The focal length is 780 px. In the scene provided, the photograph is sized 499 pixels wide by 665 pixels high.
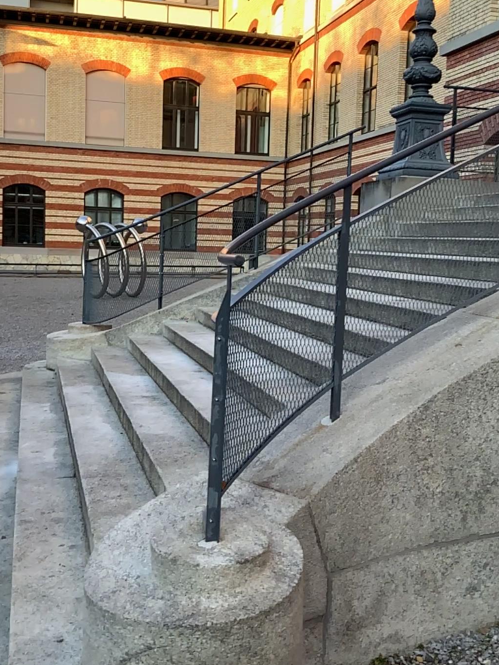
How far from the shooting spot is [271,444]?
316 centimetres

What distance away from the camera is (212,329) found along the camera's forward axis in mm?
2674

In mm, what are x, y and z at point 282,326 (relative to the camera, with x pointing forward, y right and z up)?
(3065, 130, 25)

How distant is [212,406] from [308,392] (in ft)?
2.71

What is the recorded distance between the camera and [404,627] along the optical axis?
3250 mm

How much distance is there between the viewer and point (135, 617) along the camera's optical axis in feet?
7.46

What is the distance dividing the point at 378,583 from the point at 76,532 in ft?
4.47

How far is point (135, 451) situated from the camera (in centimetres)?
418

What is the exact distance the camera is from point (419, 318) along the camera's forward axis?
11.5 ft

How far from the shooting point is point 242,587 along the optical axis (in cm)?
229

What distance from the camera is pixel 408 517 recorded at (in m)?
3.19

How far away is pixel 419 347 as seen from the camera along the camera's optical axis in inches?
141

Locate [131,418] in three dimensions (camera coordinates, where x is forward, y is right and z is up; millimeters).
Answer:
(4691, -702, -510)

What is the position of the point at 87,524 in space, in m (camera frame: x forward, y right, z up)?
(3.62, -0.74, -0.88)
